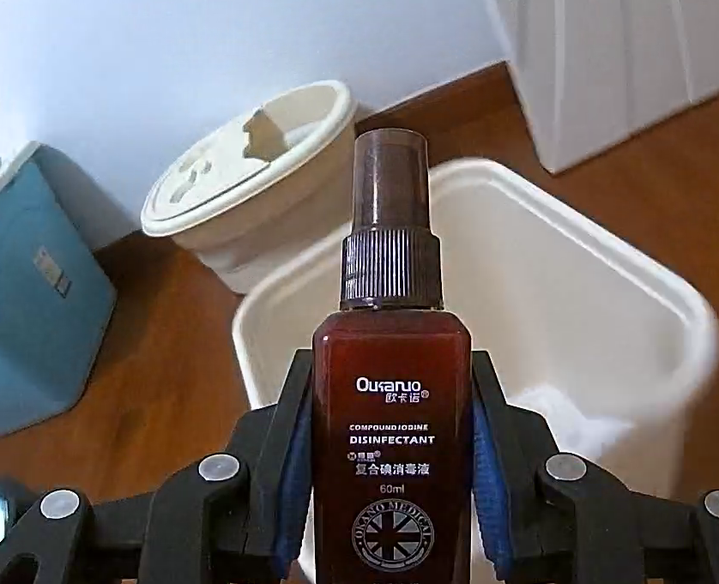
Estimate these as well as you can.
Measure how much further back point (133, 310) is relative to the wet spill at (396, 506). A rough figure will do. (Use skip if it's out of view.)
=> skip
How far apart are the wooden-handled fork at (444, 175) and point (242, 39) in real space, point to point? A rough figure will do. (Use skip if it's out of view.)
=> skip
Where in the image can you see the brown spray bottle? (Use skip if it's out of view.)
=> (390, 419)
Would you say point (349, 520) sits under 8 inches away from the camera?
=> Yes.
